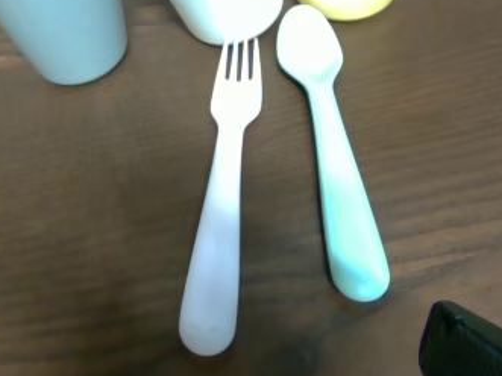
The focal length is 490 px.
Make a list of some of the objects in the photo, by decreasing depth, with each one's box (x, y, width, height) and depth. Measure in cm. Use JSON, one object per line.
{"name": "light blue spoon", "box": [276, 5, 114, 297], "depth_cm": 25.5}
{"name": "white fork", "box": [179, 38, 83, 318], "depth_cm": 19.0}

